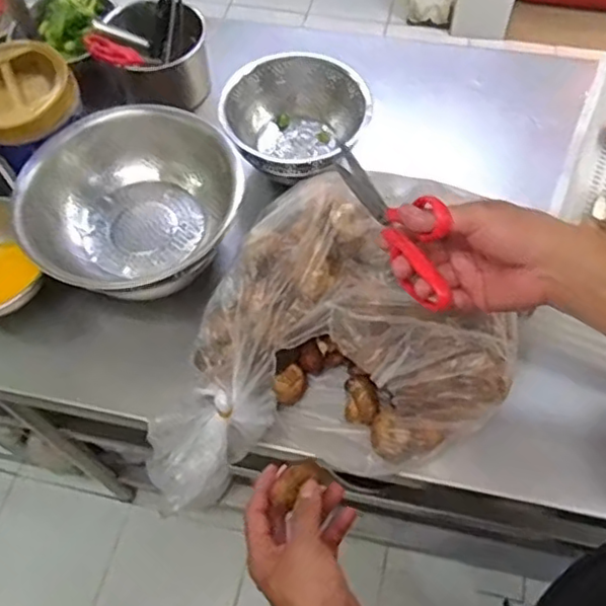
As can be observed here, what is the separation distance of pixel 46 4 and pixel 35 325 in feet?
1.819

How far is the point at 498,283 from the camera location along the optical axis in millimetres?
538

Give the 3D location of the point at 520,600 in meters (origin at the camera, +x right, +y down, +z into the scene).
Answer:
(0.484, 0.660, 1.451)

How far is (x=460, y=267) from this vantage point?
57.3 cm

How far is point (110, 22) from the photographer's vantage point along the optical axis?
936mm

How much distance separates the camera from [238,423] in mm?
656

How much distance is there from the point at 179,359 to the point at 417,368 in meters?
0.378

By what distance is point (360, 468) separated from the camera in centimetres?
70.5

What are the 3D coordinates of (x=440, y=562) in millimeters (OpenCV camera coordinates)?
(311, 586, 1471)

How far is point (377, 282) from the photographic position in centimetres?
67.7

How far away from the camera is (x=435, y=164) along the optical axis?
1.101 metres

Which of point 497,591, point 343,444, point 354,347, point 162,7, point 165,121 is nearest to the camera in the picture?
point 354,347

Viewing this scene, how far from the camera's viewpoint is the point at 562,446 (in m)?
0.754

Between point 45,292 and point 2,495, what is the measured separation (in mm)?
1043

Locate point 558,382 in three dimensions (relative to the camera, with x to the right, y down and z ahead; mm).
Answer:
(303, 94, 764)

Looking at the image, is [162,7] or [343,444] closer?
[343,444]

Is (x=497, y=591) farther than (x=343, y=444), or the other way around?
(x=497, y=591)

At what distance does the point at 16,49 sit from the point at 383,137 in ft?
1.930

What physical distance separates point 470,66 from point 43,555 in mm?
1458

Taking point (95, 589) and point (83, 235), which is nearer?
point (83, 235)

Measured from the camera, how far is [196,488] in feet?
1.954

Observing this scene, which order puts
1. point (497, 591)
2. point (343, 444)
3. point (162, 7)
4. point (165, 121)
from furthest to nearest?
1. point (497, 591)
2. point (162, 7)
3. point (165, 121)
4. point (343, 444)

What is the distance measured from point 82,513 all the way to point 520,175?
129.7 cm
